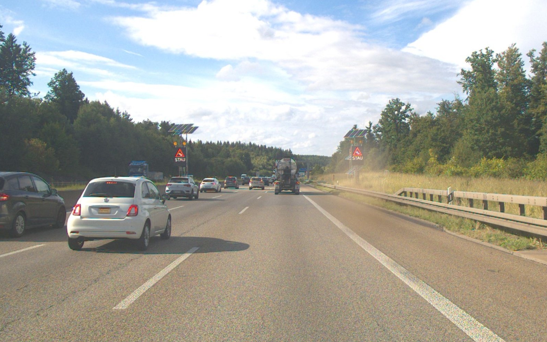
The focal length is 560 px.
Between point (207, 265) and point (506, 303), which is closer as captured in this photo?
point (506, 303)

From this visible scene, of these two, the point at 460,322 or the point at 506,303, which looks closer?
the point at 460,322

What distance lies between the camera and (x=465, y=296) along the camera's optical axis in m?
7.31

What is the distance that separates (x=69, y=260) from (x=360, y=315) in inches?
263

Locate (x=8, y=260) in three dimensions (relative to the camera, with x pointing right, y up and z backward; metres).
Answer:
(-5.06, -1.63, -10.86)

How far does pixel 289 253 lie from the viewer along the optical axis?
12064 millimetres

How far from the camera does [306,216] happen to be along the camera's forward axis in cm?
2416

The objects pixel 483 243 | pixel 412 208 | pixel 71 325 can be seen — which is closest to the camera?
pixel 71 325

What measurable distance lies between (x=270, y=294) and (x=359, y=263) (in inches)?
130

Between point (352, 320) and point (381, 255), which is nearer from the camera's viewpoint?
point (352, 320)

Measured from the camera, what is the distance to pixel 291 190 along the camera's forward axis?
54.1 metres

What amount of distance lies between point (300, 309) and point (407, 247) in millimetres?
6744

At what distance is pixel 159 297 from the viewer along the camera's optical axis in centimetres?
745

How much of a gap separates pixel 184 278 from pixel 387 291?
127 inches

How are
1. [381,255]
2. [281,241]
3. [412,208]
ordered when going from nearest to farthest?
[381,255], [281,241], [412,208]

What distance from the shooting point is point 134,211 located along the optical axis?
36.4ft

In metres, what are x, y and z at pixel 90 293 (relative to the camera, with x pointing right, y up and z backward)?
(-2.50, -1.60, -7.75)

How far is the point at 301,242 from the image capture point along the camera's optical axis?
14084 mm

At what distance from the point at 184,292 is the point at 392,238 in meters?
8.60

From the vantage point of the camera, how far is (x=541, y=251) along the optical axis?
1154 cm

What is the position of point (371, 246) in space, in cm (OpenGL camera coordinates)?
(234, -173, -1326)

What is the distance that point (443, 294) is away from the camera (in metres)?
7.63

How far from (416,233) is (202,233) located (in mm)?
6388
